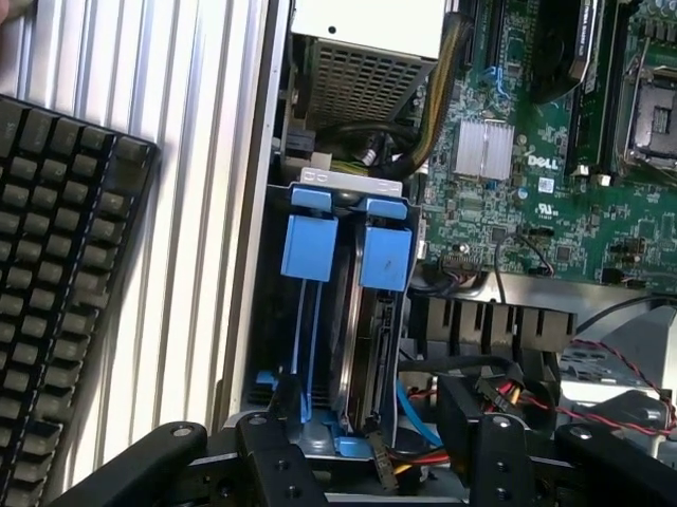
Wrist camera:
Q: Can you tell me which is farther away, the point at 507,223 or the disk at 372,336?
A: The point at 507,223.
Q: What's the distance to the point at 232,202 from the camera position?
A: 33.2 centimeters.
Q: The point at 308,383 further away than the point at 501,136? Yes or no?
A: No.
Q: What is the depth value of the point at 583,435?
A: 9.6 centimeters.
